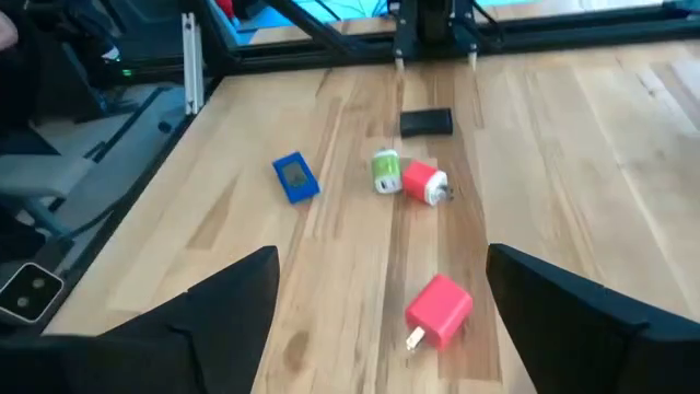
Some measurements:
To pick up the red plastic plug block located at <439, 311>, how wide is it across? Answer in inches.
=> 1.4 inches
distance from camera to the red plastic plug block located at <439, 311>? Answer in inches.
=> 9.7 inches
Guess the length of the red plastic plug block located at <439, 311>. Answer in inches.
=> 2.2 inches
